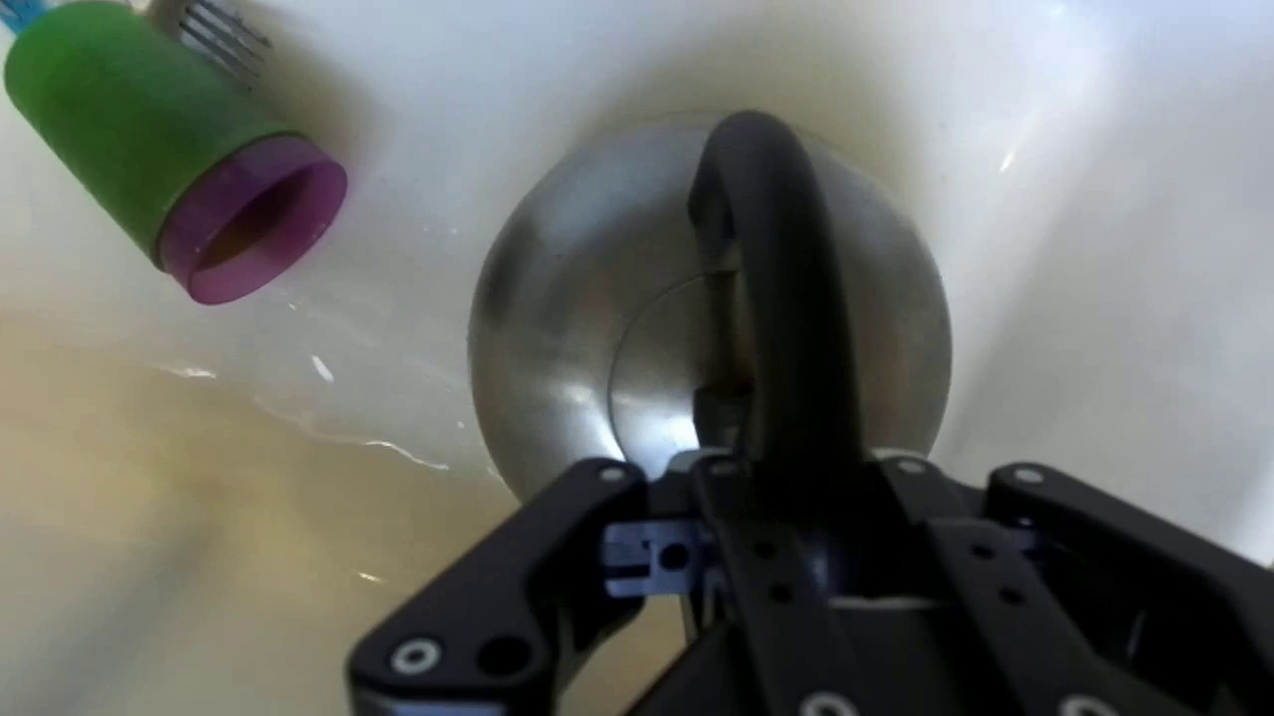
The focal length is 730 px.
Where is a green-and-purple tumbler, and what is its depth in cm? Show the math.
Pixel: (219, 187)
Endpoints: (104, 207), (224, 77)
Span in pixels = √((224 − 104)² + (207 − 77)²) = 177 px
Actual span ≈ 6.6 cm
Depth = focal length × actual span / span in pixels = 730 × 6.6 / 177 = 27.2 cm
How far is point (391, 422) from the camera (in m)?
0.358
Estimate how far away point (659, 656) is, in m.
0.375
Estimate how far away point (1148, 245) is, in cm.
29.1
